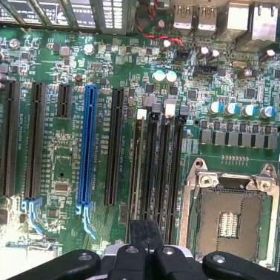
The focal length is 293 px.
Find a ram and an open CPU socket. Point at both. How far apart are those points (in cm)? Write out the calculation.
Ram: pixel (135, 168), depth ≈ 22.8 cm
Open CPU socket: pixel (230, 219), depth ≈ 23.0 cm
Offset across the image ≈ 8.6 cm
Depth offset = 23.0 − 22.8 = 0.2 cm
Total distance = √(offset across the image² + depth offset²) = √(8.6² + 0.2²) = 8.6 cm
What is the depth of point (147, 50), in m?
0.225
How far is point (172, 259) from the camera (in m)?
0.106
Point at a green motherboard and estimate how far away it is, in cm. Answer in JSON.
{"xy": [53, 182], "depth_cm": 22.9}
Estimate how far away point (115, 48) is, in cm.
22.6
